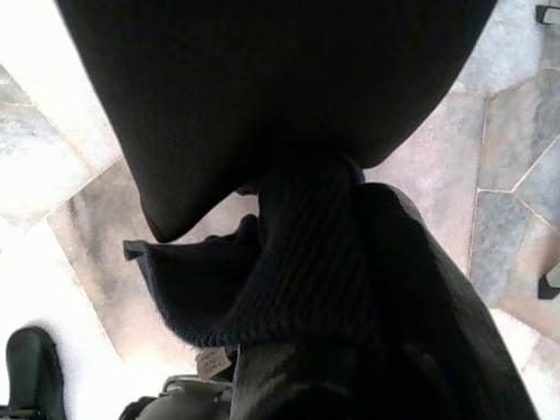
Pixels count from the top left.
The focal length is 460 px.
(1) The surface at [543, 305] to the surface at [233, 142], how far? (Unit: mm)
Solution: About 718 mm apart.
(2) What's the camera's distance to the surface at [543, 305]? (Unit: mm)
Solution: Somewhere near 661 mm.
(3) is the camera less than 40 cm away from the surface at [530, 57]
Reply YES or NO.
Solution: NO
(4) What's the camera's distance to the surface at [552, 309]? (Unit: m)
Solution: Approximately 0.661 m.
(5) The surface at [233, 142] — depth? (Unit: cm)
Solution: The camera is 7.9 cm from the surface at [233, 142].
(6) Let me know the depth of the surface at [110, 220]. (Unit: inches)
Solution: Estimated at 25.5 in.
